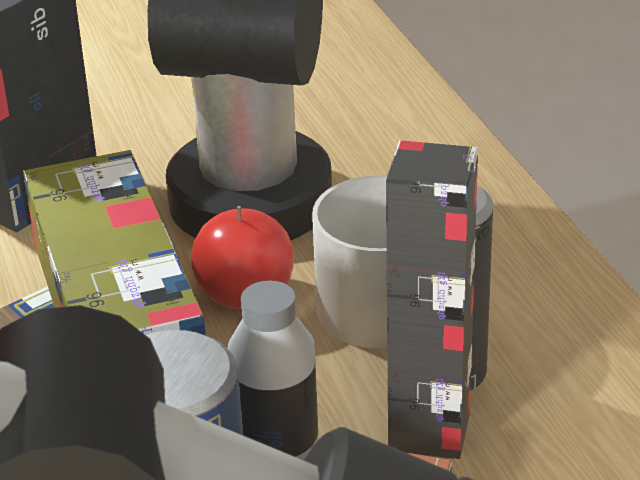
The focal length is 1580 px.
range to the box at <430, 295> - 865mm
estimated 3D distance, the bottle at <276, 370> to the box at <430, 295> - 95mm
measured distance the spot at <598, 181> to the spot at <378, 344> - 1474mm
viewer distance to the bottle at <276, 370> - 876mm
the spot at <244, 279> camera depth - 1018mm
